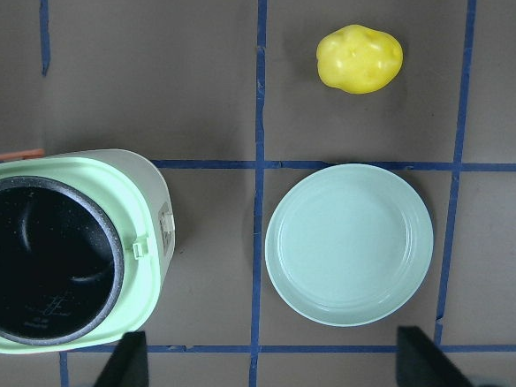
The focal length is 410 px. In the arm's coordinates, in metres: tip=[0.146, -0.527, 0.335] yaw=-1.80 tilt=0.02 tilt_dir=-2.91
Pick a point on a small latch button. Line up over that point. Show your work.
Small latch button: at (167, 229)
Spot straight below the gripper: (246, 205)
Error right in the picture ~ -0.079 m
Error up in the picture ~ -0.005 m
Picture right, in the arm's axes = (cos(yaw), sin(yaw)) = (cos(-1.80), sin(-1.80)) = (-0.227, -0.974)
Picture up, in the arm's axes = (-sin(yaw), cos(yaw)) = (0.974, -0.227)
Move = error right * picture right + error up * picture up = -0.079 * (-0.227, -0.974) + (-0.005) * (0.974, -0.227) = (0.013, 0.078) m
Goal = tip + move = (0.146, -0.527) + (0.013, 0.078) = (0.159, -0.449) m
Distance to move = sqrt(0.013**2 + 0.078**2) = 0.079 m
Lined up to begin with (within 0.02 m)? 0.079 >= 0.02, so no
